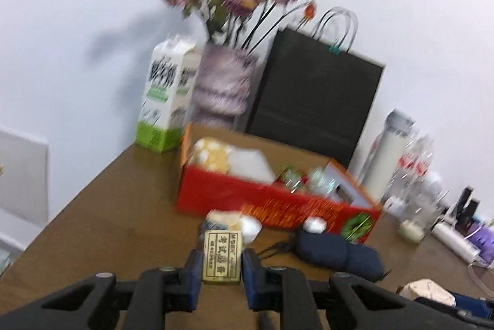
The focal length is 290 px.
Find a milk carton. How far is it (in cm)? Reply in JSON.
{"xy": [176, 59], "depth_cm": 50.0}
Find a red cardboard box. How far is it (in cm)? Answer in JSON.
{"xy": [204, 191], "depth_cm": 38.3}
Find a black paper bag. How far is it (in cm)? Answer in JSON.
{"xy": [314, 99], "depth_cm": 61.0}
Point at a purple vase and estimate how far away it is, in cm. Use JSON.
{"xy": [225, 71], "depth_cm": 58.0}
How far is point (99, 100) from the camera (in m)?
0.742
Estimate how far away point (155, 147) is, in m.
0.576
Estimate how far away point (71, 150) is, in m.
0.808
